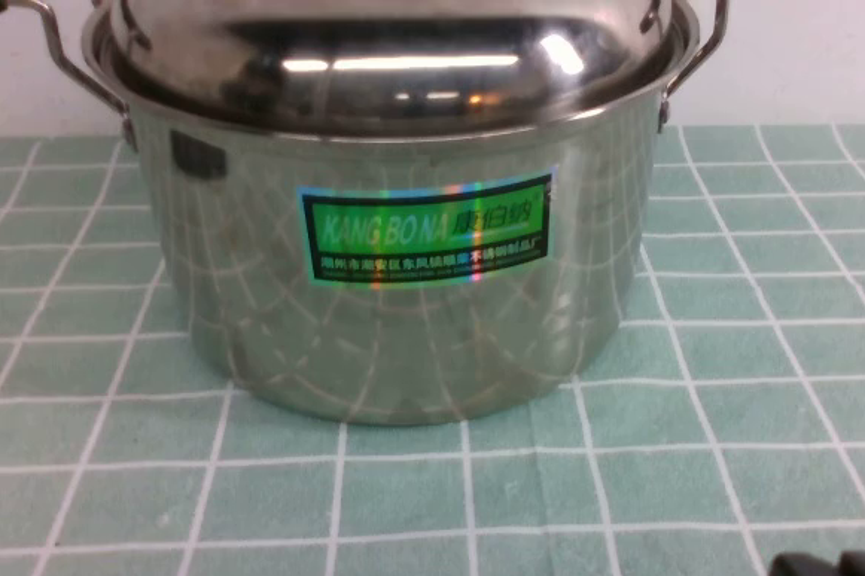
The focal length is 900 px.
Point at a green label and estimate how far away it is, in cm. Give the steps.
Pixel: (426, 226)
Opposite edges: (306, 239), (549, 225)
Apparent size = √((549 − 306)² + (239 − 225)²) = 243 px
Actual size ≈ 8.4 cm
Depth = focal length × actual size ÷ apparent size = 900 × 8.4 ÷ 243 = 31.1 cm
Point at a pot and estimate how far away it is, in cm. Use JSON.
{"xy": [402, 255], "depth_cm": 30.6}
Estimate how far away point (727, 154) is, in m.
0.57
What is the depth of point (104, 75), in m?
0.31
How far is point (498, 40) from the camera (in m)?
0.28
